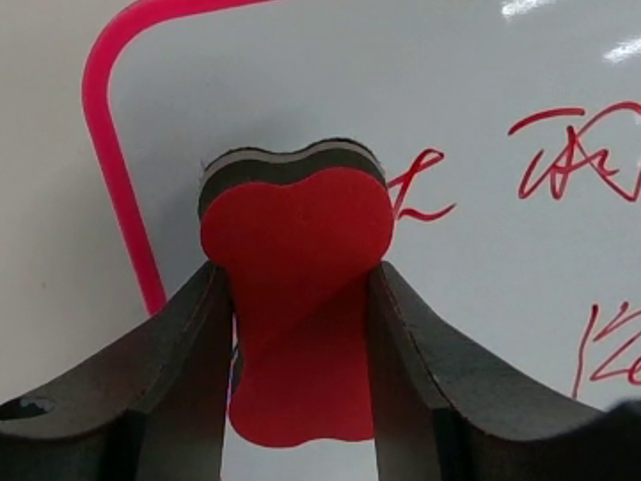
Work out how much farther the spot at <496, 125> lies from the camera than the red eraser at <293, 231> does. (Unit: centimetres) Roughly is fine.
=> 4 centimetres
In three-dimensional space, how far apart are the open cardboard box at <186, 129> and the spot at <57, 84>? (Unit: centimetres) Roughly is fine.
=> This image doesn't seem to have an open cardboard box in it.
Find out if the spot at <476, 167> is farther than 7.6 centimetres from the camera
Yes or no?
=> Yes
